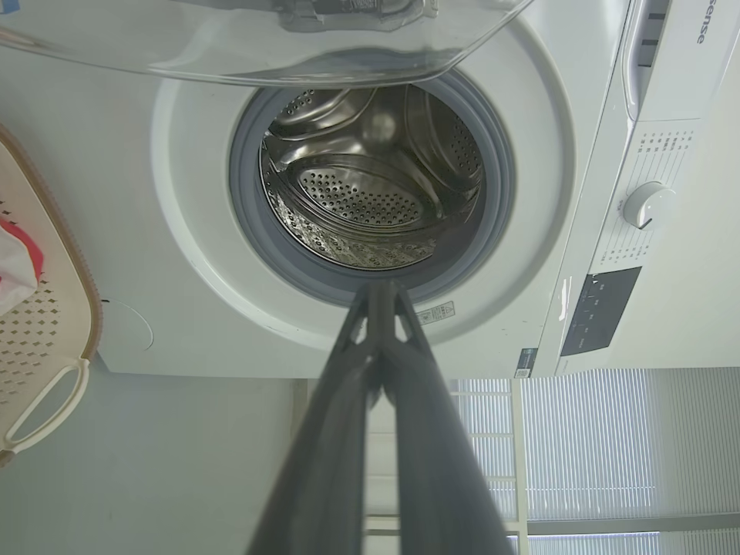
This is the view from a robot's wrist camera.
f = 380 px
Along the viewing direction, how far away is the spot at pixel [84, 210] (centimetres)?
48.9cm

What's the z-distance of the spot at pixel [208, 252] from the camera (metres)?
0.528m

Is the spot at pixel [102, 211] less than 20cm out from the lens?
no

